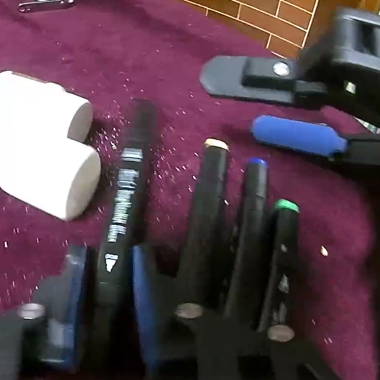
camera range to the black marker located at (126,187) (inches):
5.4
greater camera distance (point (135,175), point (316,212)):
point (316,212)
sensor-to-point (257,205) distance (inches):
5.6
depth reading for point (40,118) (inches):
5.0
